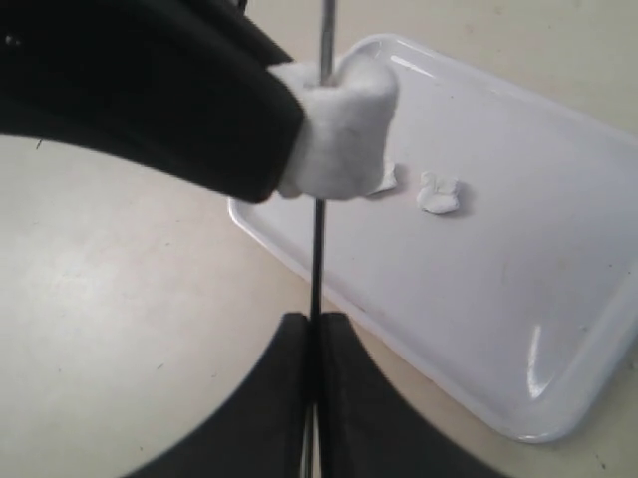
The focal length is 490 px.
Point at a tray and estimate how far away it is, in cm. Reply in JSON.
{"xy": [559, 300], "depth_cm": 28.3}
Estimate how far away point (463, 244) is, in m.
0.310
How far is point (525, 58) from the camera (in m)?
0.357
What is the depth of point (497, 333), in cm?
28.4
